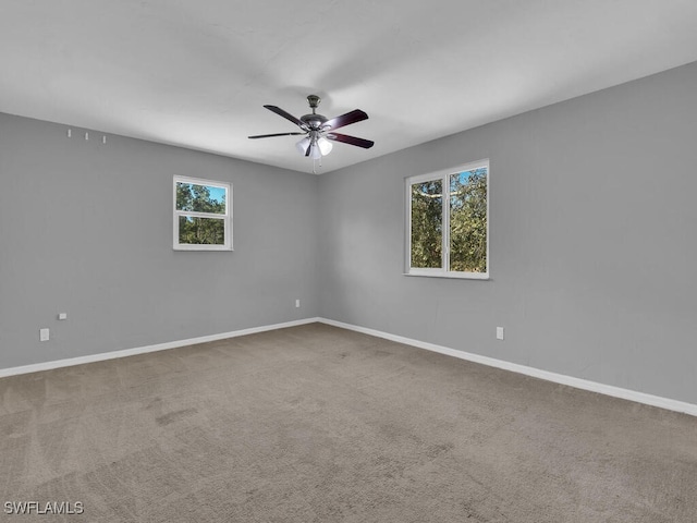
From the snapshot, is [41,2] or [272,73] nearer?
[41,2]

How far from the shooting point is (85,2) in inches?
77.6

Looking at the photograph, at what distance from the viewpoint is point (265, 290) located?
553 cm

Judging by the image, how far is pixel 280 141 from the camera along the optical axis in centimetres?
434

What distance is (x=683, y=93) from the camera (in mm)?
2656

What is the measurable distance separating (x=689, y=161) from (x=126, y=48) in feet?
14.0

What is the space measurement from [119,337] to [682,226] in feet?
18.8

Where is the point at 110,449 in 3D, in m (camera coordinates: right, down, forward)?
(-1.50, 1.18, 2.14)

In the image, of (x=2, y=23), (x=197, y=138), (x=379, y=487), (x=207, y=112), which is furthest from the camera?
(x=197, y=138)

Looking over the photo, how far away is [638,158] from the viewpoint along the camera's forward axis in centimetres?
286

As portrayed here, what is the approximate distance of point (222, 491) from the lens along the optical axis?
69.1 inches

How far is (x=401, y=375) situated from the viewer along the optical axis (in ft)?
11.5

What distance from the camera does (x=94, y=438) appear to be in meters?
2.28

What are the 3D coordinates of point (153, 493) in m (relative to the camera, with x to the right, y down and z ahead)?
(-1.00, 1.18, 1.75)

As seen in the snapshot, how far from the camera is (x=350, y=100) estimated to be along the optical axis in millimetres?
3262

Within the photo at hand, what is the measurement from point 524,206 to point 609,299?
115cm

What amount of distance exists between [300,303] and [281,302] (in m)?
0.38

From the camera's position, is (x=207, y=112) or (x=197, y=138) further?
(x=197, y=138)

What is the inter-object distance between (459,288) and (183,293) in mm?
3644

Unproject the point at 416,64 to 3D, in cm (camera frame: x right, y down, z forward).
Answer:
(53, -153, 266)

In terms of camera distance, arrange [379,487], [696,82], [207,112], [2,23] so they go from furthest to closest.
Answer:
[207,112]
[696,82]
[2,23]
[379,487]

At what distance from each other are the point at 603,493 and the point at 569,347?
1.72m

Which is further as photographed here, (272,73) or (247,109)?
(247,109)
